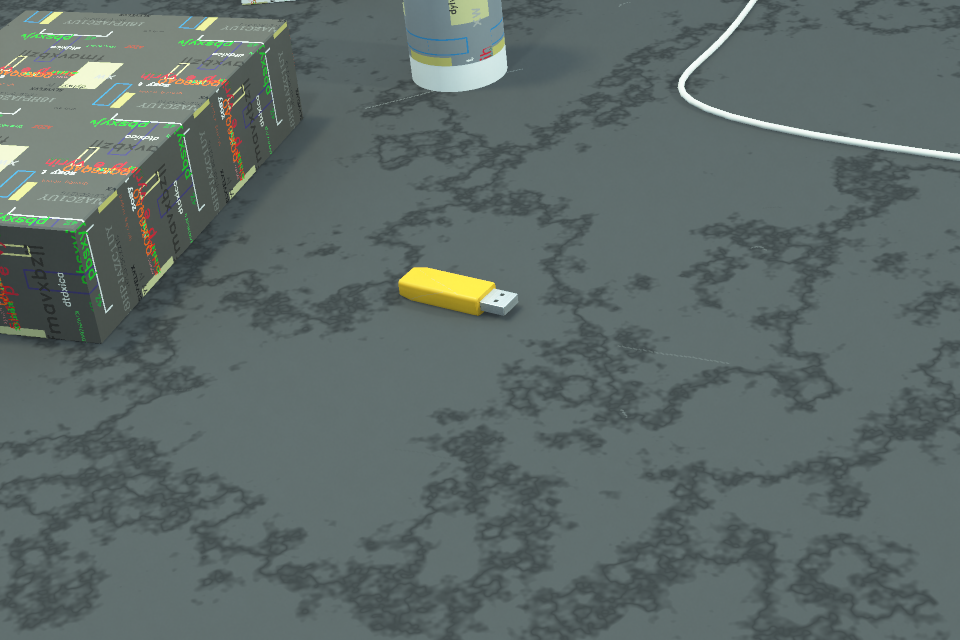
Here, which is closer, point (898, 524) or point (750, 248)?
point (898, 524)

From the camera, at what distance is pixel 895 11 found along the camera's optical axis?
992mm

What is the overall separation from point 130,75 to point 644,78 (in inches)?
10.59

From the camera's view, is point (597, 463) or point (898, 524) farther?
point (597, 463)

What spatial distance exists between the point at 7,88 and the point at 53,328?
162 millimetres

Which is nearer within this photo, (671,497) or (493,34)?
(671,497)

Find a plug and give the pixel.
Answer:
(455, 292)

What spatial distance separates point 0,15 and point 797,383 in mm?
641

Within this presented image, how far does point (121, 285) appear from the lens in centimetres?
78.2

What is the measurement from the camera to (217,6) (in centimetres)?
110.0

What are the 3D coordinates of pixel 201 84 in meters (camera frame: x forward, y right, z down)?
(0.857, -0.133, -0.113)

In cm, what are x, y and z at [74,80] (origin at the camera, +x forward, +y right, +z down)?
(87.6, -19.9, -11.7)

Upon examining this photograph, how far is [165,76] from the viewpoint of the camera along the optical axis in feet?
2.852

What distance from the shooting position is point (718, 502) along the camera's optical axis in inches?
25.08

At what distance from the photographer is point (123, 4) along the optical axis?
1.119 meters

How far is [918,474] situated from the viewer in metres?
0.640

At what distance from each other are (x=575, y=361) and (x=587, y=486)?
8.4 cm

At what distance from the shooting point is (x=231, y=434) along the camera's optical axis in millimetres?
703
